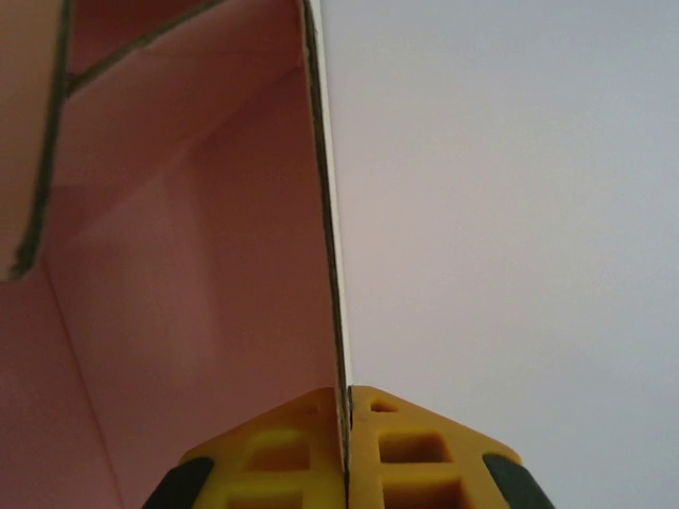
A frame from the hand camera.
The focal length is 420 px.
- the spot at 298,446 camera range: 7.2 centimeters
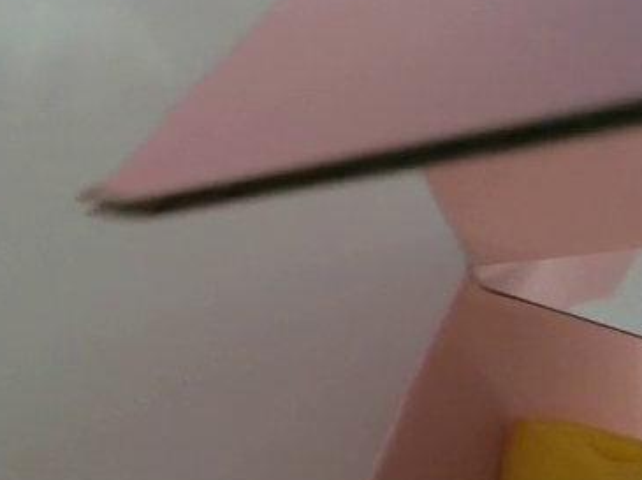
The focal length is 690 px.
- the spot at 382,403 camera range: 18.7 centimeters
